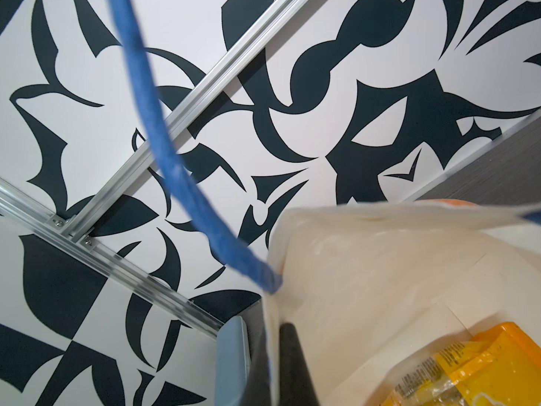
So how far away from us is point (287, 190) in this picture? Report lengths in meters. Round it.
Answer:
0.49 metres.
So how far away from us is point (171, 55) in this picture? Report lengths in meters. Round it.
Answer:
0.37 metres.
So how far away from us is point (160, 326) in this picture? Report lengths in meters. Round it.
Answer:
0.54 metres.
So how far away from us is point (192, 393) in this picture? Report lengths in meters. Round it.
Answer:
0.53 metres.
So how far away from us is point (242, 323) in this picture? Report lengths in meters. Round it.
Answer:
0.56 metres.
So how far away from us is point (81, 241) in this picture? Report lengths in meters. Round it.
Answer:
0.47 metres.
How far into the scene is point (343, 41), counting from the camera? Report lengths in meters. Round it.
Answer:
0.38 metres.
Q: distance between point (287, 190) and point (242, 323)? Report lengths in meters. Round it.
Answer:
0.30 metres.
